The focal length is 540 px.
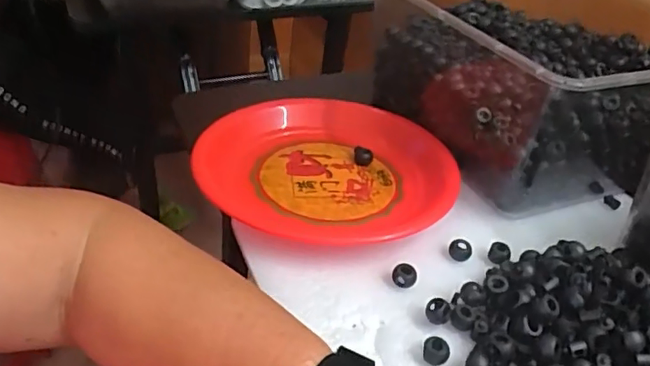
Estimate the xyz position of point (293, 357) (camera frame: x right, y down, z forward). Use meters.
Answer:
(-0.016, 0.086, 0.271)

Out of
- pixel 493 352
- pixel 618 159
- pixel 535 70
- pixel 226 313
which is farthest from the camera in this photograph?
pixel 618 159

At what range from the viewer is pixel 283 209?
0.452 meters

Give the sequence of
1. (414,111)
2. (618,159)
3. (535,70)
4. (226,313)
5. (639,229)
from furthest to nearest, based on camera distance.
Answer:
(414,111)
(618,159)
(639,229)
(535,70)
(226,313)

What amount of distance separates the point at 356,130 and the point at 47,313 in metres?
0.338

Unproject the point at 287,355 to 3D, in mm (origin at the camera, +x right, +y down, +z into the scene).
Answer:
(-19, 85, 272)

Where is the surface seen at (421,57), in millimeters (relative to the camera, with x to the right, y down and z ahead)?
(96, -125, 538)

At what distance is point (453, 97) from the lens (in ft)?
1.643

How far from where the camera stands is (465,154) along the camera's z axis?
0.498 meters

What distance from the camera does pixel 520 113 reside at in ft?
1.582

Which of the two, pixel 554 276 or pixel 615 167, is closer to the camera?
pixel 554 276

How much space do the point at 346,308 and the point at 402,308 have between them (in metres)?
0.040

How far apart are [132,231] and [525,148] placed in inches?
12.15

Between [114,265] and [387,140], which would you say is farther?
[387,140]

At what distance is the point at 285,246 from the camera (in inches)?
16.67

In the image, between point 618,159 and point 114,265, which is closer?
point 114,265

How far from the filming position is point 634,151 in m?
0.488

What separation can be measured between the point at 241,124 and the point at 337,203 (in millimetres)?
131

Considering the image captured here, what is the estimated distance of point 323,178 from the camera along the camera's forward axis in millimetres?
491

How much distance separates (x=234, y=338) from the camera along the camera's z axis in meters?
0.276

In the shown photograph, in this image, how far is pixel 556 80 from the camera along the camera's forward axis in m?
0.379

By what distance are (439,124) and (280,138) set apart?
15.8cm

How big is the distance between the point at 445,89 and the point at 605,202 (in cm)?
18.5
